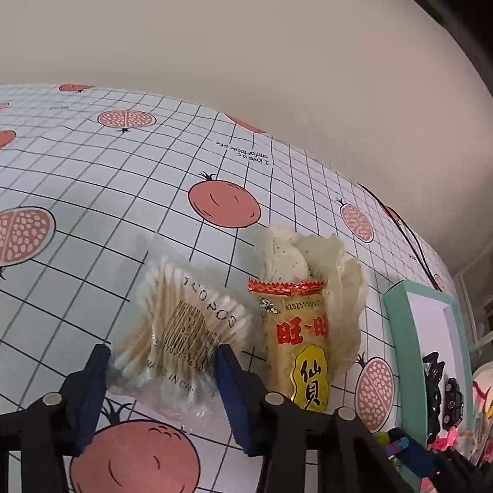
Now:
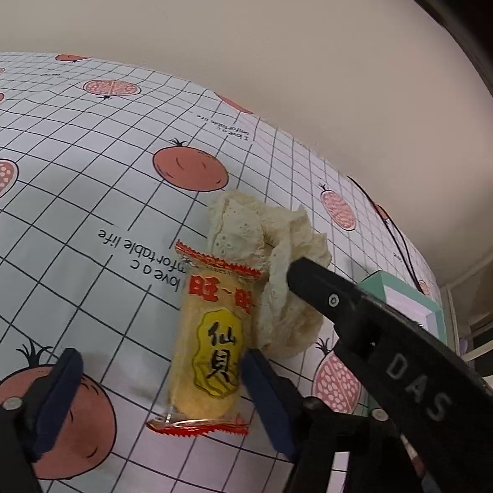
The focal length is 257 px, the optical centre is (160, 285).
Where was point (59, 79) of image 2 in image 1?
[69, 112]
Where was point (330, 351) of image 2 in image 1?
[367, 363]
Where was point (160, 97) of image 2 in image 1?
[177, 125]
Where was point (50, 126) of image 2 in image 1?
[75, 167]
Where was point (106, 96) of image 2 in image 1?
[124, 129]
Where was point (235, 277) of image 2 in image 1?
moved
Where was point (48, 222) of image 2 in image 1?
[101, 276]
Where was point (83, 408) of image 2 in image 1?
[167, 454]
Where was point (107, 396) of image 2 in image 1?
[190, 439]
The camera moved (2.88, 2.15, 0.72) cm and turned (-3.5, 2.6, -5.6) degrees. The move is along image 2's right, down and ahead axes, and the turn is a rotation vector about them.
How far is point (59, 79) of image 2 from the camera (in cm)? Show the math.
In image 1: (69, 112)
Lens distortion: too large to triangulate
Estimated depth: about 24.6 cm
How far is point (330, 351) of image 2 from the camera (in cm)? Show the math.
In image 1: (367, 363)
Lens distortion: too large to triangulate
Estimated depth: about 16.0 cm
